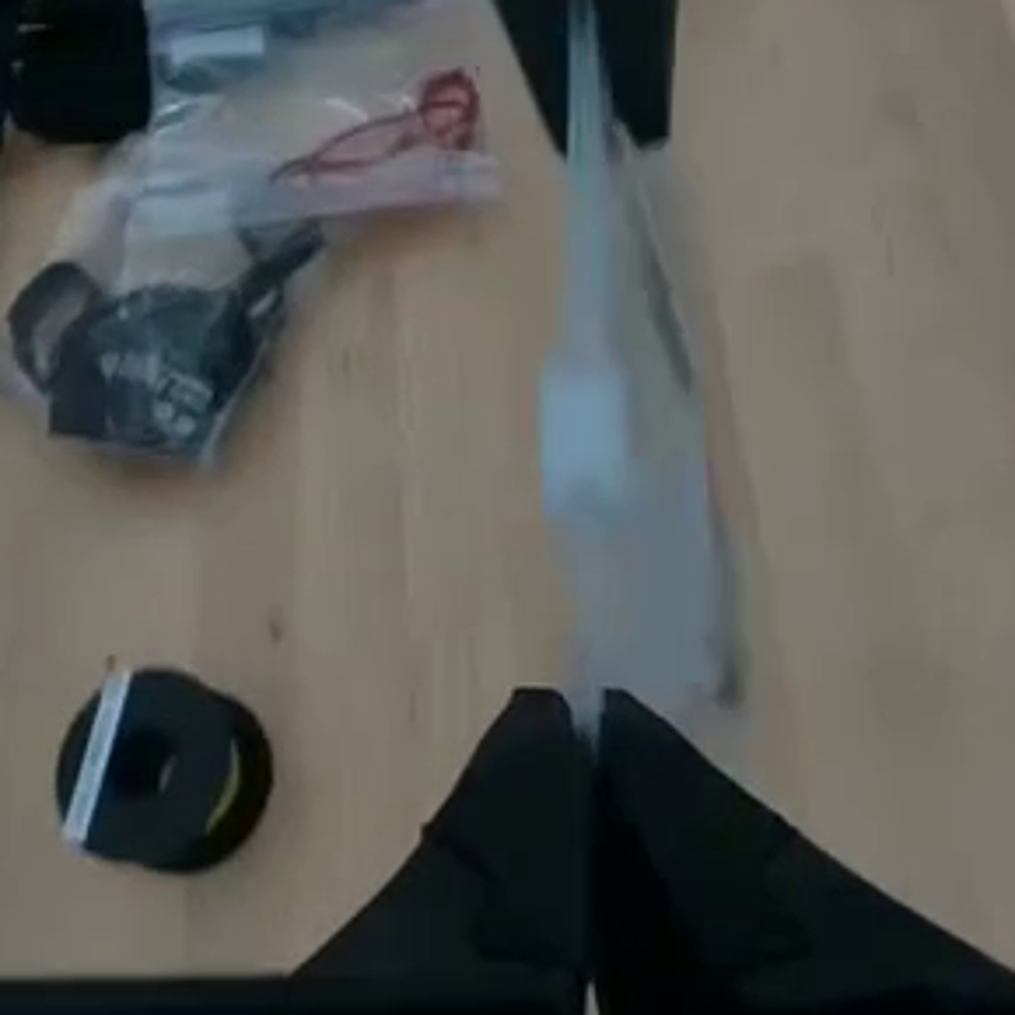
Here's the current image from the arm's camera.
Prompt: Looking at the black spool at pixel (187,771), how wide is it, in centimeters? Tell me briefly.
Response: A gripper closing on the black spool at pixel (187,771) needs an opening of about 7.3cm.

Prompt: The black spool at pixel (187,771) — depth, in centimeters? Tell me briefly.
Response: The black spool at pixel (187,771) is at a depth of 38.0cm.

